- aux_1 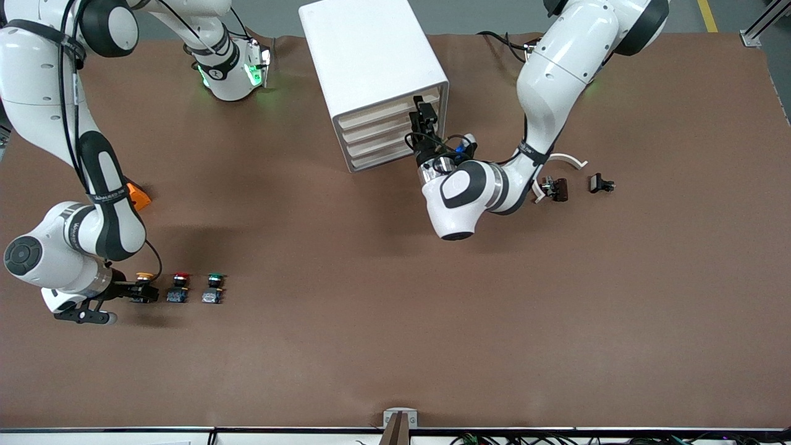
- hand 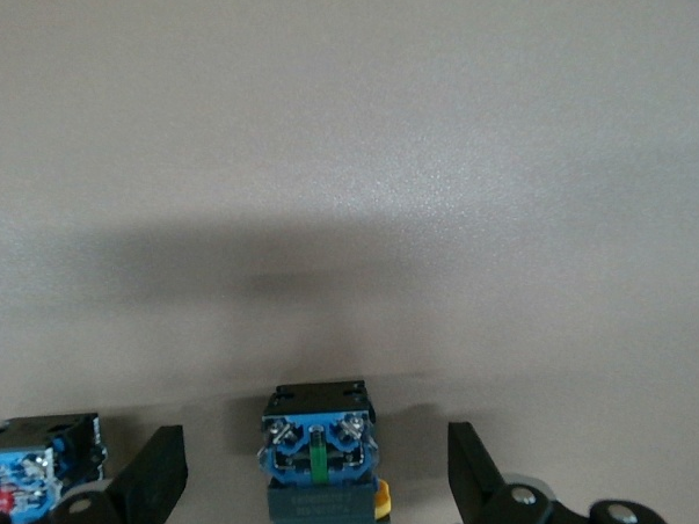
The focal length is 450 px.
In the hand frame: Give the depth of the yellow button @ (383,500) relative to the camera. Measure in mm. Maybe 145mm.
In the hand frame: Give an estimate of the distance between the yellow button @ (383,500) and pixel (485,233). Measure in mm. About 97mm.
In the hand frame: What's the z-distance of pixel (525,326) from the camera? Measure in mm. The depth is 163mm.
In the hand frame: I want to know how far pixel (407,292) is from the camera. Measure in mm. 161mm or so.
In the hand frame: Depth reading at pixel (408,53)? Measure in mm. About 156mm.
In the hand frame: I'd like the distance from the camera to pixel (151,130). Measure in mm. The camera is 156mm from pixel (151,130).
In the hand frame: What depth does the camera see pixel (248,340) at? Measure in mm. Maybe 161mm.
